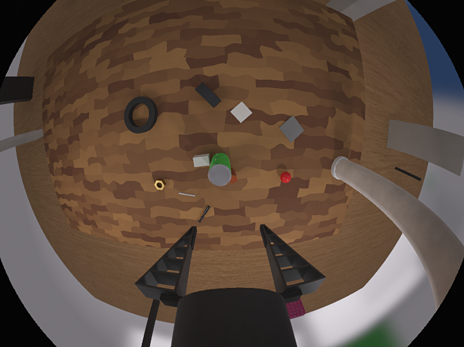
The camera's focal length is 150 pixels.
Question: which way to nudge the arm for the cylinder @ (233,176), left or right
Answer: Right

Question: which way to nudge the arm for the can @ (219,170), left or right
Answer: Left

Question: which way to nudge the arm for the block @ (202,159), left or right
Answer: Left

